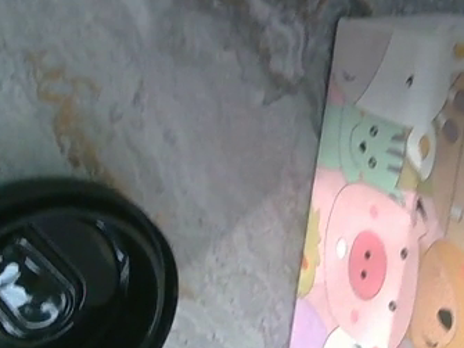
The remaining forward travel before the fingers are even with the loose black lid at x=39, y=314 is 2.7 in.
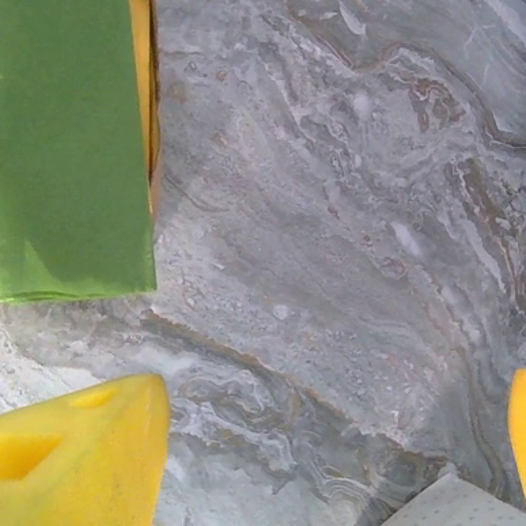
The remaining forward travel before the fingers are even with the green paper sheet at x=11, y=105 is 7.1 in.
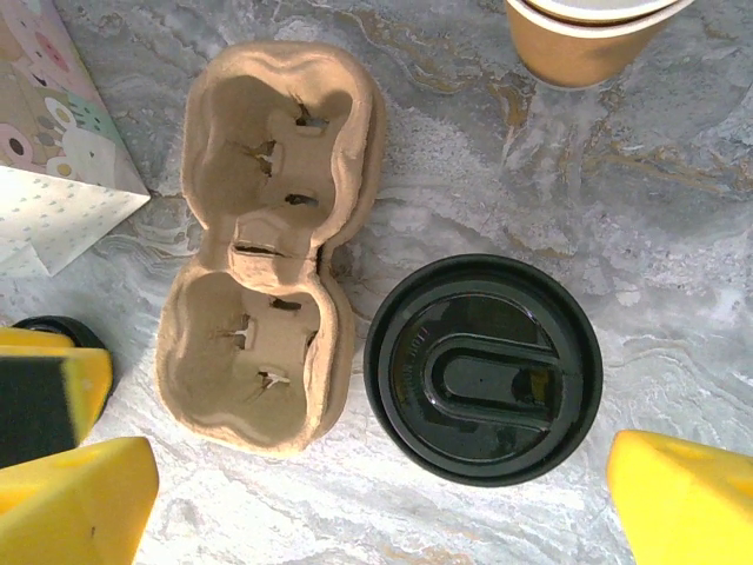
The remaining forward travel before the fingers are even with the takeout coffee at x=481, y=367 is 2.5 in.
